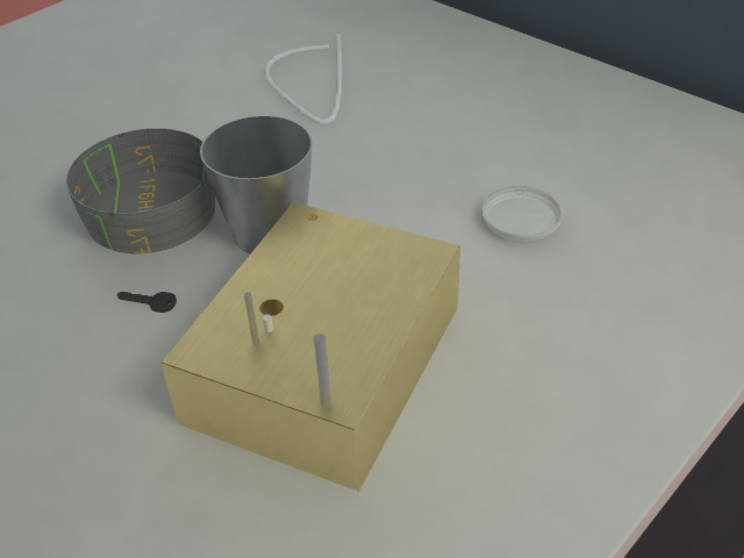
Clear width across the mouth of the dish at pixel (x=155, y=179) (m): 0.117
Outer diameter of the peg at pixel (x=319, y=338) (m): 0.007
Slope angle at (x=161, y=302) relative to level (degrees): 0
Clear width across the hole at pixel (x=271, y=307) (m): 0.016
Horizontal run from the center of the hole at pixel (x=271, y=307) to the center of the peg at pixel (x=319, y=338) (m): 0.090
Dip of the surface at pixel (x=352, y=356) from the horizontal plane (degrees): 0
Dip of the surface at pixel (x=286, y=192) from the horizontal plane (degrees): 82
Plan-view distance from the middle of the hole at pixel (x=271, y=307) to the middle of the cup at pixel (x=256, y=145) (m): 0.153
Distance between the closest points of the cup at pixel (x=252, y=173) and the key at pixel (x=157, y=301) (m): 0.069
